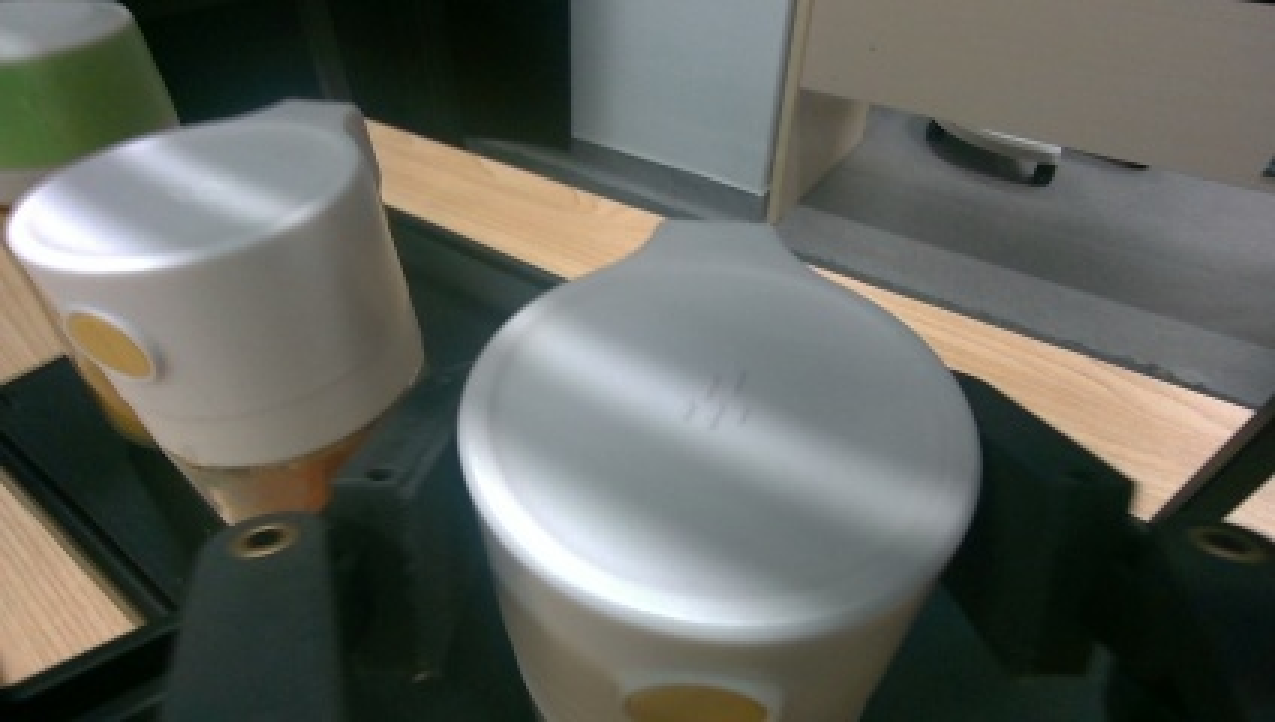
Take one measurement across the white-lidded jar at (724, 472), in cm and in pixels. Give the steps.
Real size ≈ 5.7 cm
Opposite edges: (464, 472), (978, 472)
Size in pixels = 978 - 464 = 514 px
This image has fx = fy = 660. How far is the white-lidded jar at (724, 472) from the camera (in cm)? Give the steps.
Distance = focal length * real size / size in pixels = 660 * 5.7 / 514 = 7.3 cm
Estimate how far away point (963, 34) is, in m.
1.219
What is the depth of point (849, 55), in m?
1.348
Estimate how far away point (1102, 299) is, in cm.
144.7
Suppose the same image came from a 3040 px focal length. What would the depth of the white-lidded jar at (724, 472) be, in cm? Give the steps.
Distance = focal length * real size / size in pixels = 3040 * 5.7 / 514 = 33.7 cm
